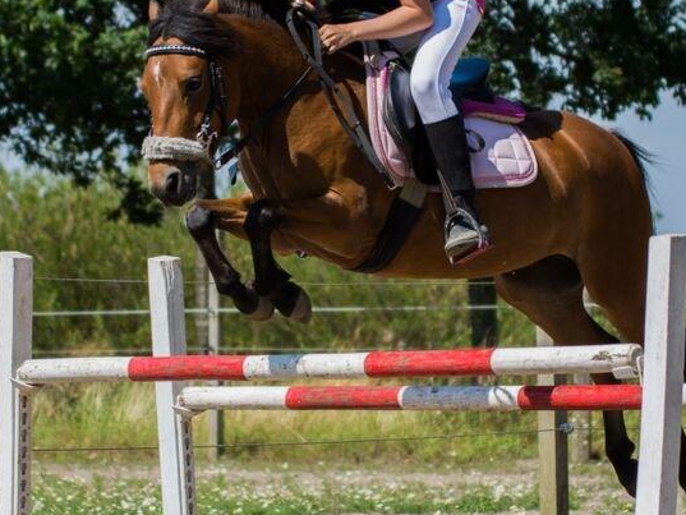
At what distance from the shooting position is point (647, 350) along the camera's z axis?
9.14 meters

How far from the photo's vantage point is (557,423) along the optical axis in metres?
16.1

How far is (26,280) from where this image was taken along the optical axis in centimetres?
1174

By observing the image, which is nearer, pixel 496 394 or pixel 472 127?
pixel 496 394

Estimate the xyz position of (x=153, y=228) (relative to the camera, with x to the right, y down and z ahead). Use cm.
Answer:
(-222, -35, 3774)

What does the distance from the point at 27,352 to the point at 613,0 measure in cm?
1696

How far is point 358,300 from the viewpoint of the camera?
115ft

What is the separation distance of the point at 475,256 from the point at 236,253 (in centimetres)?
2316

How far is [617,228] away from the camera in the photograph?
12648mm

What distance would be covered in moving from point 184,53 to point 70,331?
79.0 feet

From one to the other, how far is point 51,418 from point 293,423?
227cm

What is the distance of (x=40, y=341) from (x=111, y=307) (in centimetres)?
310

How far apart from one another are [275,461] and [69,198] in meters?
14.2

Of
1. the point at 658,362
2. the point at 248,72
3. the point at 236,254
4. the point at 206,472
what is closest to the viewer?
the point at 658,362

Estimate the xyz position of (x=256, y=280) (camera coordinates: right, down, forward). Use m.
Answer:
(-0.29, 0.08, 10.62)

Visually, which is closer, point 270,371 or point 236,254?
point 270,371

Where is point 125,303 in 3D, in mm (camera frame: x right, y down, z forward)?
(-2523, 534, 37268)

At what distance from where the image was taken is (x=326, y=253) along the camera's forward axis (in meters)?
11.1

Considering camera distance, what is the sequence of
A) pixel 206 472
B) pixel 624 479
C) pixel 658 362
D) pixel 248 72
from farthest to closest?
pixel 206 472, pixel 624 479, pixel 248 72, pixel 658 362

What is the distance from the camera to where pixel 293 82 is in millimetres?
11153

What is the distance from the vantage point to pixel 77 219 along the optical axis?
38.3m

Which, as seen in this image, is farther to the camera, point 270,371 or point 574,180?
point 574,180

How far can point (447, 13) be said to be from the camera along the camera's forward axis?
11.2 metres
